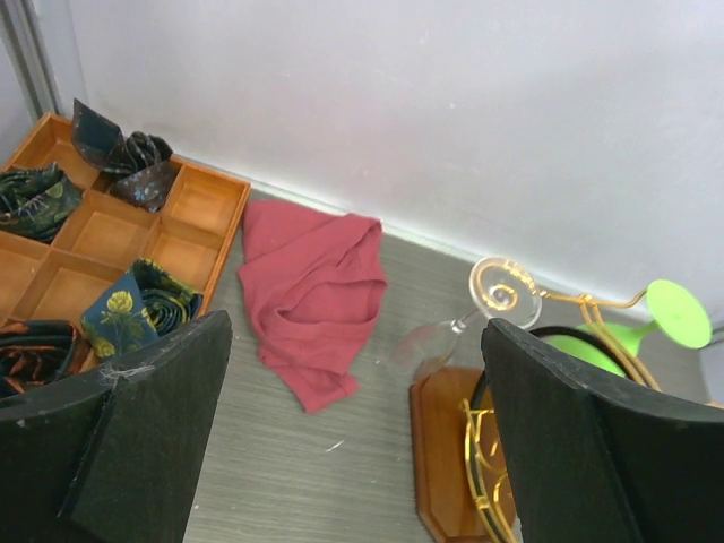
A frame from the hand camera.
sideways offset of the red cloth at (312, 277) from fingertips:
Left by 6.4 centimetres.
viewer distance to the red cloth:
58.3 centimetres.
